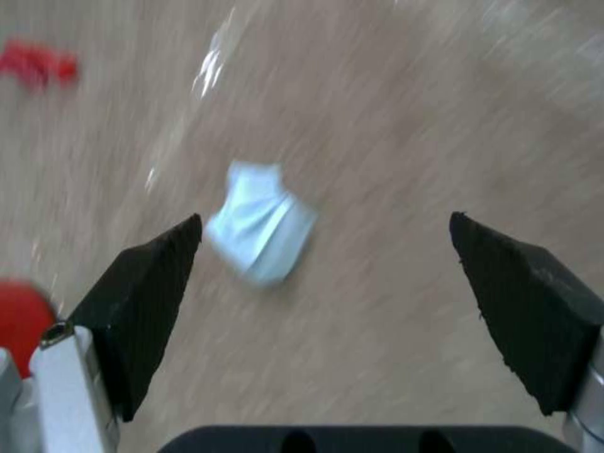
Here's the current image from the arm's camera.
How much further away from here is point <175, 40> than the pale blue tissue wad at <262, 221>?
14.6 centimetres more distance.
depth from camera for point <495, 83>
Point <495, 83> sits about 27.7 centimetres away.
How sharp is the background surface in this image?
Blurry and out of focus
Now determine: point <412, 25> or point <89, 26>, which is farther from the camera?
Point <89, 26> is further.
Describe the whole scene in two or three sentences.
Two dark gripper fingers reach in from the left and right over a blurry brownish surface with a few shiny streaks. A crumpled light blue item lies between them, nearer the left finger. A small red object is at the upper left, and part of another red object shows at the left edge.
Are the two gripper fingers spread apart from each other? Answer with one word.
Yes
